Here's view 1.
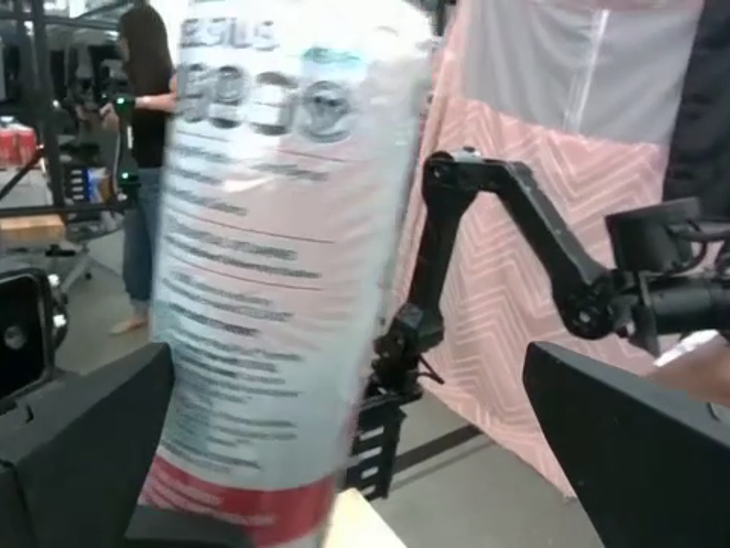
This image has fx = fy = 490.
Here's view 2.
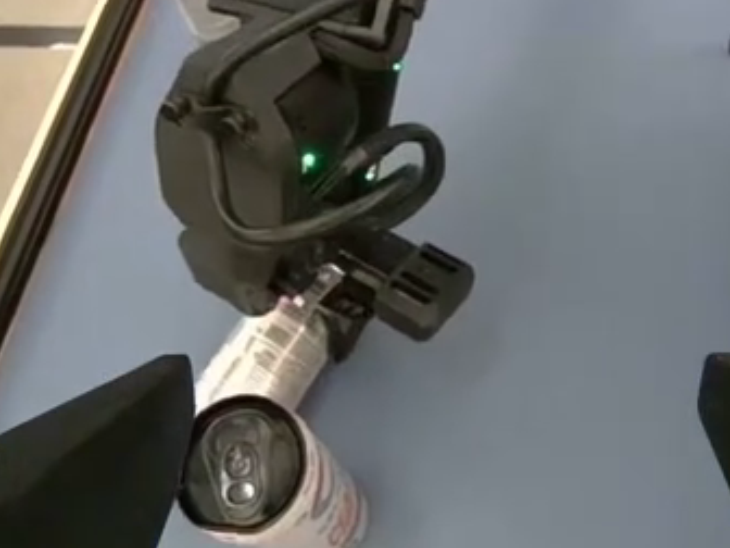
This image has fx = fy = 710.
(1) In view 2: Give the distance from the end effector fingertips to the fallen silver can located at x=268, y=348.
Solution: 28.1 centimeters
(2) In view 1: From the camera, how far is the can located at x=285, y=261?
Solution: 10.2 centimeters
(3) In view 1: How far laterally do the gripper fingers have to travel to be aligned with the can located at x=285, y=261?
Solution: Left by 1.4 centimeters
